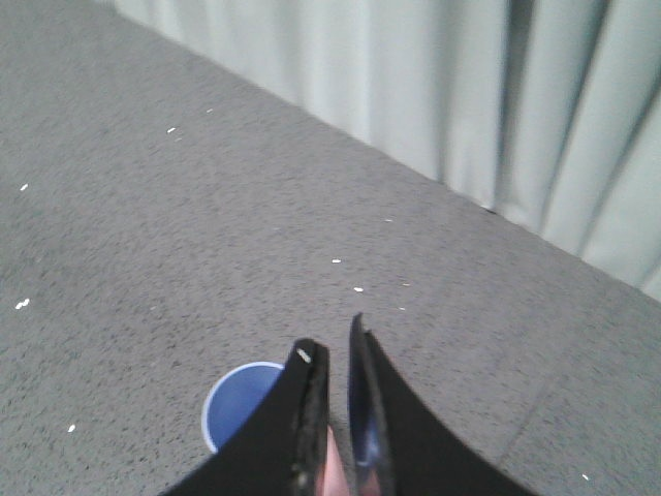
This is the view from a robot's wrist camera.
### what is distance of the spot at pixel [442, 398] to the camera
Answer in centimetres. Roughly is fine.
About 49 centimetres

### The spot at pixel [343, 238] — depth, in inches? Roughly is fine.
About 25 inches

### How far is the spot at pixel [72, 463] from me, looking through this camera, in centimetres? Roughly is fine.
About 44 centimetres

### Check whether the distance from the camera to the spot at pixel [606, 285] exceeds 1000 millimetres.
No

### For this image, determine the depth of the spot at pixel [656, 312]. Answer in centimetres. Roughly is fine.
About 57 centimetres

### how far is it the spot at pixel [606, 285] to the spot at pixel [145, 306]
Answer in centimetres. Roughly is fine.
About 52 centimetres

